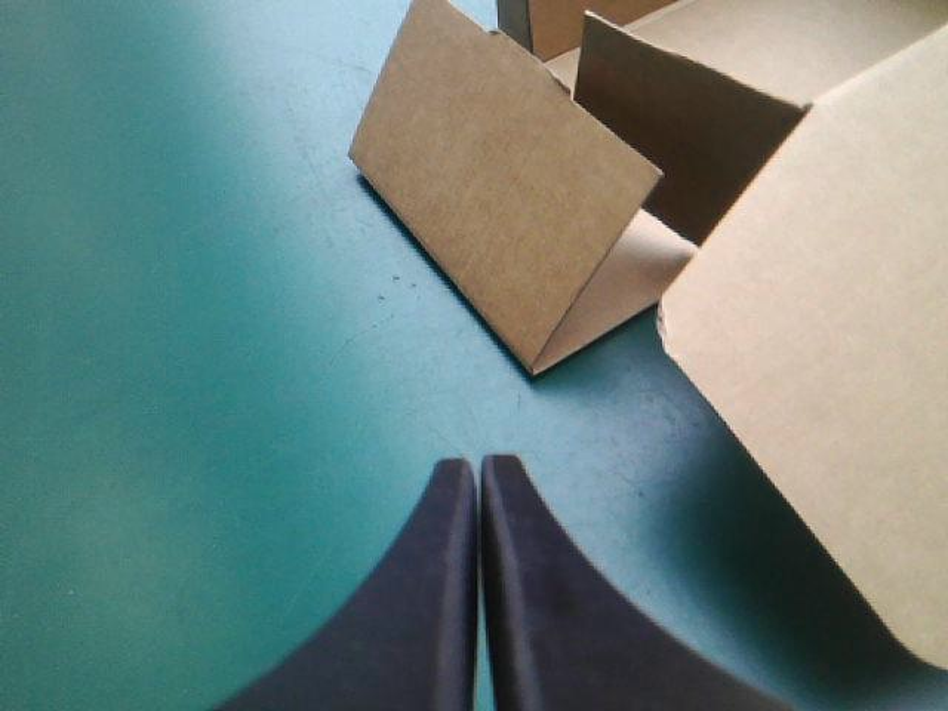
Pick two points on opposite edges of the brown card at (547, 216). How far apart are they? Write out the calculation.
Real size ~ 18.0 cm
Edge pixels: (397, 39), (631, 315)
Apparent size = sqrt((631 - 397)**2 + (315 - 39)**2) = 362 px
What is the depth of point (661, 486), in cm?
28.3
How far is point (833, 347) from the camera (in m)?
0.19
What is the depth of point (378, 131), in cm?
38.6
